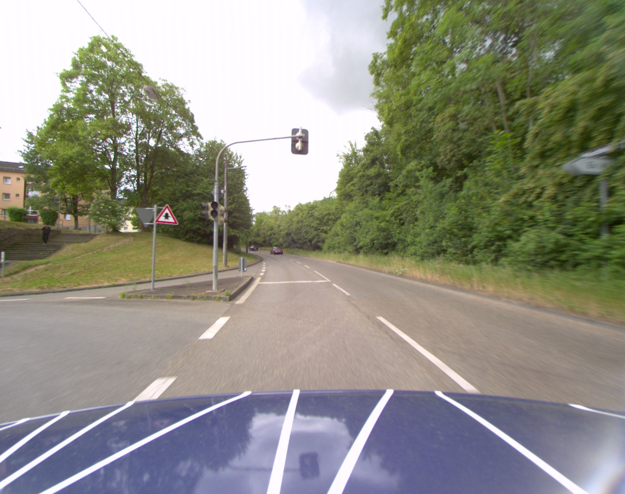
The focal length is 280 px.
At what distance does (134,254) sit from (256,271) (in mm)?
9905

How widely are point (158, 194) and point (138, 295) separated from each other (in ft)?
97.6

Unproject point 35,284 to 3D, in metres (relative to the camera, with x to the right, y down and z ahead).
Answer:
(-14.32, 1.89, 13.22)

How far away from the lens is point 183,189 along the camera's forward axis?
108ft

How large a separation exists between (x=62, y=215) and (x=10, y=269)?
4219 centimetres

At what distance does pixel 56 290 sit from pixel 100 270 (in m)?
3.82

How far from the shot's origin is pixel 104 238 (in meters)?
25.1

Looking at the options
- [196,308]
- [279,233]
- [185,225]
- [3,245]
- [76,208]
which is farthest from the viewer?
[279,233]

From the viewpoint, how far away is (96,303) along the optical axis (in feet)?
29.5

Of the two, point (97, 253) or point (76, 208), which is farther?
point (76, 208)

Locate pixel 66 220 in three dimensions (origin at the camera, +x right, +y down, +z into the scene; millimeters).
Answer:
(-43709, -4604, 45853)

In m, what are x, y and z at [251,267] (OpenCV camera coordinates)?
(-5.69, 1.88, 24.45)

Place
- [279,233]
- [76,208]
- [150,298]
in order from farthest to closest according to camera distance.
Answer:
[279,233] > [76,208] > [150,298]

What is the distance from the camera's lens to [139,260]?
1983 cm

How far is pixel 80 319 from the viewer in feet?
22.4

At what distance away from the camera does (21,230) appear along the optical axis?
19923mm

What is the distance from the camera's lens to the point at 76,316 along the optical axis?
281 inches

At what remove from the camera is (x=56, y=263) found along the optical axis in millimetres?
16396

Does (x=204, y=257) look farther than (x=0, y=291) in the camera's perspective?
Yes

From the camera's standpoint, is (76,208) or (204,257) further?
(76,208)

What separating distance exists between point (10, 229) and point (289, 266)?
21.0m

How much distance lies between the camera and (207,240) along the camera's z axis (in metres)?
32.2

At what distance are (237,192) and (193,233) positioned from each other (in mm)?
6893
